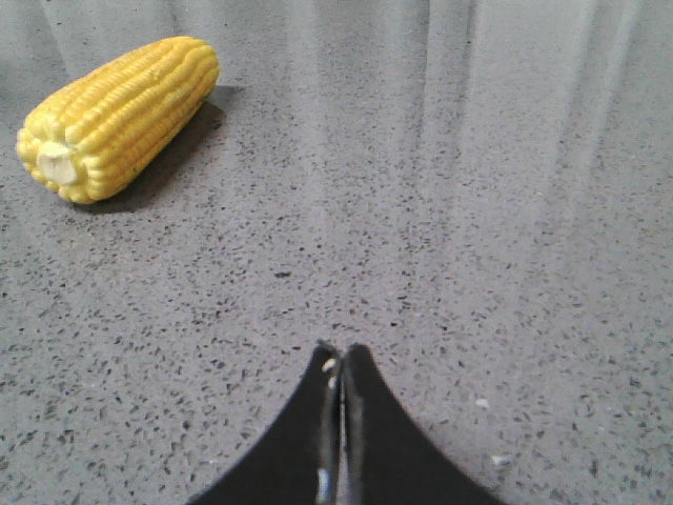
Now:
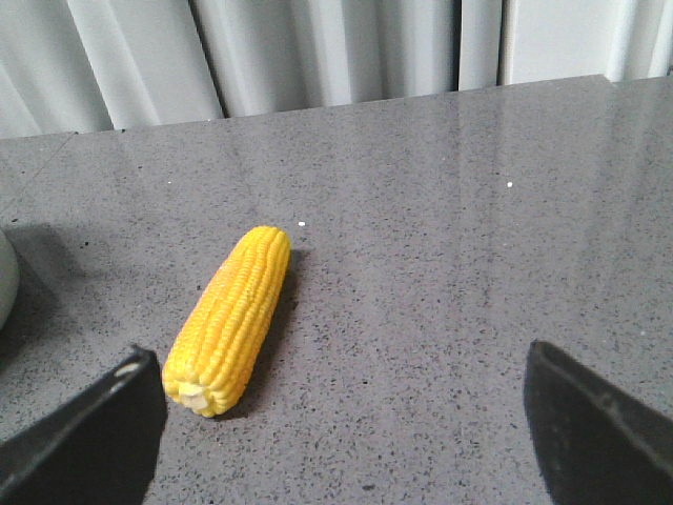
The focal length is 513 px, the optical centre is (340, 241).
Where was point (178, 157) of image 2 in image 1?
[105, 17]
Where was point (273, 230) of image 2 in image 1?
[200, 41]
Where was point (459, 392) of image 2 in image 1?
[409, 198]
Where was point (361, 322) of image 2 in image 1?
[297, 141]
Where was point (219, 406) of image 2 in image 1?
[92, 183]
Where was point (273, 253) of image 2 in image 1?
[195, 55]
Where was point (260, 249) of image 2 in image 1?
[178, 46]
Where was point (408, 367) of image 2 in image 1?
[349, 177]
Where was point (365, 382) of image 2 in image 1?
[294, 188]
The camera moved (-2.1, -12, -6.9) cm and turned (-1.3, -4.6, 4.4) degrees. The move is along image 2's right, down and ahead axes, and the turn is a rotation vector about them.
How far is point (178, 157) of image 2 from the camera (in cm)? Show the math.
Match in image 1: (105, 17)
Lens distortion: small
Without the rotation = (105, 17) rotated by (1.3, 4.6, -4.4) degrees = (135, 28)
Shift in y = 28 - 157 = -129 px
Pixels from centre = 28 - 241 = -213 px
Depth = (focal length · move down - pixels from centre · move ahead) / shift = (513 · (-12) - (-213) · (-6.9)) / (-129) = (-6156 - 1469.7) / (-129) = -7625.7 / (-129) = 59.1 cm
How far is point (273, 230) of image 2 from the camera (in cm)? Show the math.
Match in image 1: (200, 41)
Lens distortion: small
Without the rotation = (200, 41) rotated by (1.3, 4.6, -4.4) degrees = (227, 41)
Shift in y = 41 - 230 = -189 px
Pixels from centre = 41 - 241 = -200 px
Depth = (focal length · move down - pixels from centre · move ahead) / shift = (513 · (-12) - (-200) · (-6.9)) / (-189) = (-6156 - 1380) / (-189) = -7536 / (-189) = 39.9 cm
